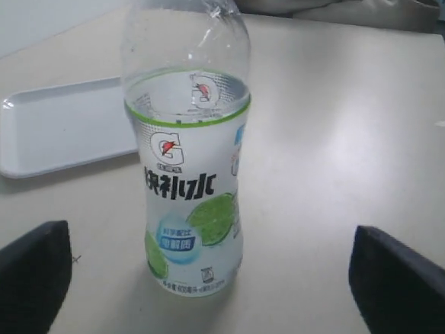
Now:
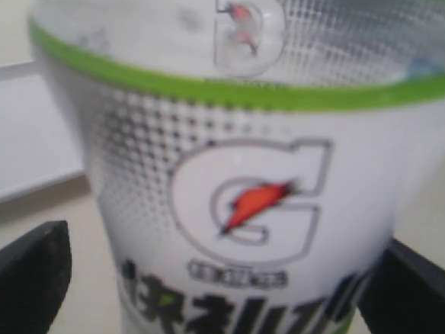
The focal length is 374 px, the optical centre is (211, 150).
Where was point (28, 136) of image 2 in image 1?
[111, 128]
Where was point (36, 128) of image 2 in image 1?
[116, 123]
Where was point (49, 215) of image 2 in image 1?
[121, 173]
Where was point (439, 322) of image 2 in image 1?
on the gripper
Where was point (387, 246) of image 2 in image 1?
on the gripper
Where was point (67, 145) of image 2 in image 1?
[134, 135]
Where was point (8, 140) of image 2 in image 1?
[100, 130]
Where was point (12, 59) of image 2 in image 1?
[103, 75]
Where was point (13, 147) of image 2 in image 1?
[103, 134]
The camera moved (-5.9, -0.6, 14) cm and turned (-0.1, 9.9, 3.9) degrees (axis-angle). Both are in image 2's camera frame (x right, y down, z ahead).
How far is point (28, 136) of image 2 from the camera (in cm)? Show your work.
Same point in image 1: (111, 128)
Lens distortion: small
Without the rotation = (111, 128) rotated by (0.1, -9.9, -3.9) degrees = (36, 135)
Disparity in x = 36 - 28 = 8 px, too small to triangulate
Depth by eye ≈ 27.2 cm
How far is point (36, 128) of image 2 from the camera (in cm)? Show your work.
Same point in image 1: (116, 123)
Lens distortion: small
Without the rotation = (116, 123) rotated by (0.1, -9.9, -3.9) degrees = (42, 130)
Disparity in x = 42 - 36 = 6 px, too small to triangulate
Depth by eye ≈ 28.2 cm
